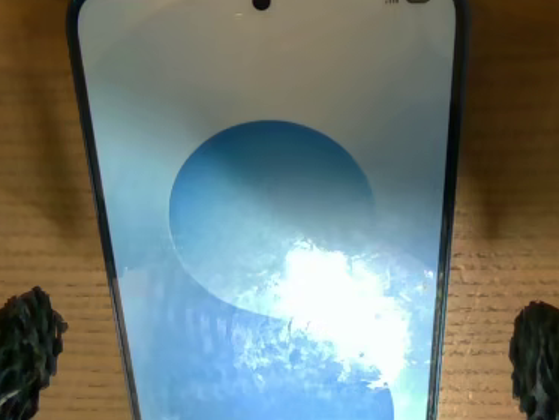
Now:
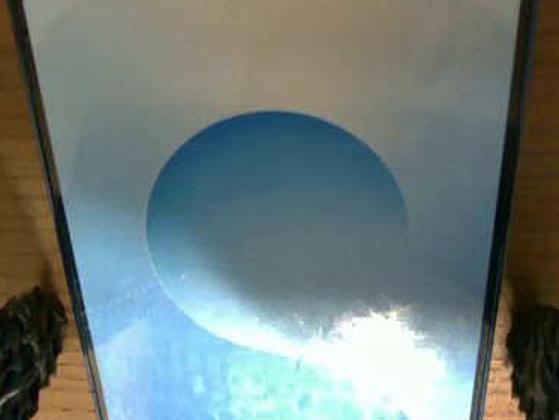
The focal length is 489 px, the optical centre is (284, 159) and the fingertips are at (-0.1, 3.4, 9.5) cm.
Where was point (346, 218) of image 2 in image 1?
[328, 205]
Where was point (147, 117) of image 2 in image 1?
[172, 125]
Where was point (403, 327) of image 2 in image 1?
[373, 294]
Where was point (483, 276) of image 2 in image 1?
[438, 252]
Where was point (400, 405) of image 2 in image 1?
[373, 360]
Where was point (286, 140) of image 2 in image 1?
[280, 143]
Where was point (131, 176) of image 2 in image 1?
[158, 171]
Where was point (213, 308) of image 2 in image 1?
[221, 278]
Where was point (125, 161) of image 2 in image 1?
[154, 159]
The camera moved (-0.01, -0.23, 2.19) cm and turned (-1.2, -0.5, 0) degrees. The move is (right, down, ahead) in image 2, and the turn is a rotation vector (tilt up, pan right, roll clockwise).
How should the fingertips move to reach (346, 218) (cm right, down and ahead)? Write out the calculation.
Same point in image 1: (328, 205)
Lens distortion: small
With the camera's turn undone = (328, 205) rotated by (1.2, 0.5, 0) degrees = (332, 195)
Shift in y = 195 − 218 = -23 px
Pixels from centre = 195 − 159 = 36 px
Depth = (focal length × move down − pixels from centre × move ahead) ÷ shift = (489 × (-0.23) − 36 × 2.19) ÷ (-23) = (-112.47 − 78.84) ÷ (-23) = -191.31 ÷ (-23) = 8.3 cm
Right of the camera = (x − centre x) × depth ÷ focal length = (346 − 284) × 8.3 ÷ 489 = 1.1 cm
Down from the camera = (y − centre y) × depth ÷ focal length = (218 − 159) × 8.3 ÷ 489 = 1.0 cm
Offset = (right, down, depth) − fingertips = (1.1, 1.0, 8.3) − (-0.1, 3.4, 9.5) = (1.2, -2.4, -1.2) cm
Between the fingers? no
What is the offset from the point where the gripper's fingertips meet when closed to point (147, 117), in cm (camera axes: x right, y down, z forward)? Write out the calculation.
Same point in image 1: (172, 125)
Lens distortion: small
With the camera's turn undone = (172, 125) rotated by (1.2, 0.5, 0) degrees = (176, 115)
Shift in x = 176 − 147 = 29 px
Pixels from centre = 176 − 284 = -108 px
Depth = (focal length × move right − pixels from centre × move ahead) ÷ shift = (489 × (-0.01) − (-108) × 2.19) ÷ 29 = (-4.89 − (-236.52)) ÷ 29 = 231.63 ÷ 29 = 8.0 cm
Right of the camera = (x − centre x) × depth ÷ focal length = (147 − 284) × 8.0 ÷ 489 = -2.2 cm
Down from the camera = (y − centre y) × depth ÷ focal length = (117 − 159) × 8.0 ÷ 489 = -0.7 cm
Offset = (right, down, depth) − fingertips = (-2.2, -0.7, 8.0) − (-0.1, 3.4, 9.5) = (-2.1, -4.1, -1.5) cm
Between the fingers? no
